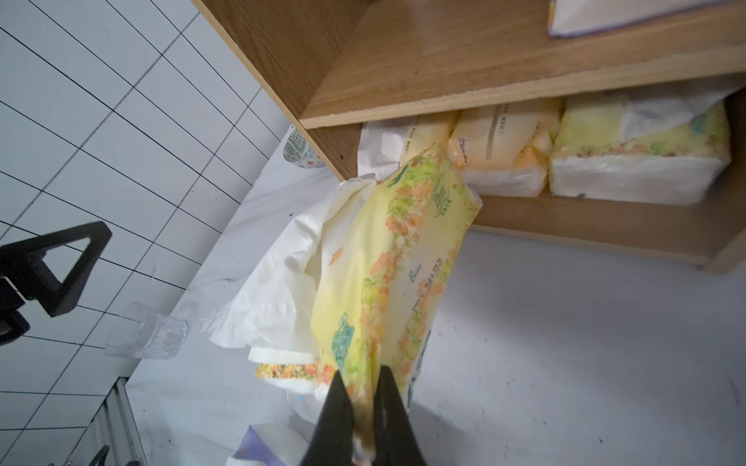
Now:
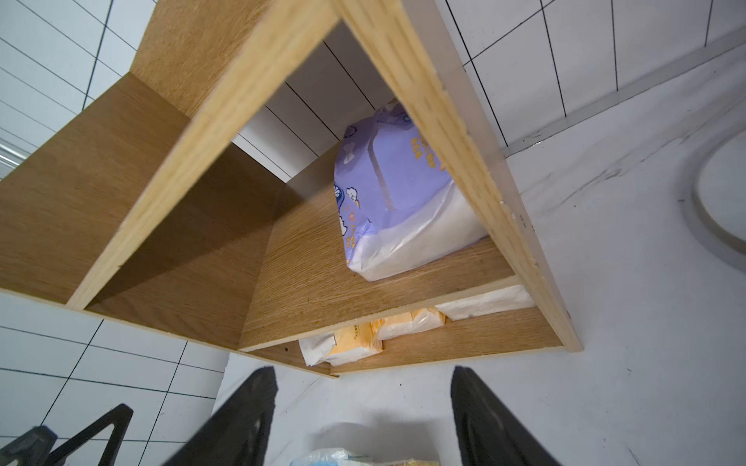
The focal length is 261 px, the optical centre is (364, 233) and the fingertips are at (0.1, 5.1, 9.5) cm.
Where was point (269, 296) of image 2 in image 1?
[352, 72]
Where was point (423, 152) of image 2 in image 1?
out of view
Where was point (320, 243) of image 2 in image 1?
[450, 13]
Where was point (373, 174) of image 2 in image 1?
out of view
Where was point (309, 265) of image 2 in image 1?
[424, 37]
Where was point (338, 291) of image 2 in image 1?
[473, 60]
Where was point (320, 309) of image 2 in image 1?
[436, 80]
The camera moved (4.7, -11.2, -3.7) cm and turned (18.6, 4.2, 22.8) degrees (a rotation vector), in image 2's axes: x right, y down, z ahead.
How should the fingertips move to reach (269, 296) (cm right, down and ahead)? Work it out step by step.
Match in image 1: (352, 72)
Lens distortion: small, but non-square pixels can throw off triangulation
Depth ≈ 31.7 cm
Right of the camera ≈ -11.5 cm
Down from the camera ≈ 7.1 cm
Offset = (right, down, depth) - fingertips = (-11.5, 7.1, 31.7) - (0.1, 5.1, 9.5) = (-11.6, 2.0, 22.2) cm
Between the fingers? no
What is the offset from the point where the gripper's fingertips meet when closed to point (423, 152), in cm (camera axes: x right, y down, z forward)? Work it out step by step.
Match in image 1: out of view, so can't triangulate
Depth ≈ 16.1 cm
Right of the camera ≈ 3.6 cm
Down from the camera ≈ -4.7 cm
Offset = (right, down, depth) - fingertips = (3.6, -4.7, 16.1) - (0.1, 5.1, 9.5) = (3.5, -9.8, 6.6) cm
Between the fingers? no
